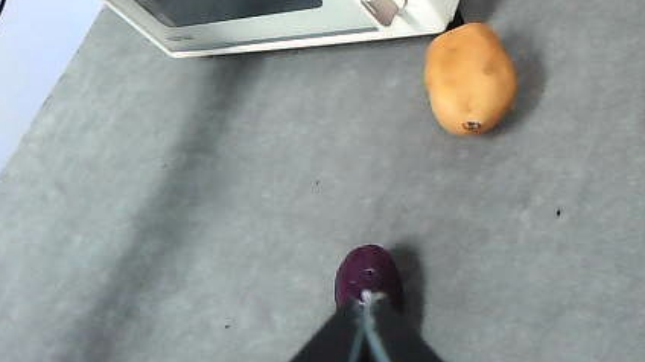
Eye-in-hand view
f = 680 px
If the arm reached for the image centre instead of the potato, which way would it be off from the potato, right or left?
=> left
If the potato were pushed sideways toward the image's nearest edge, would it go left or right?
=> right
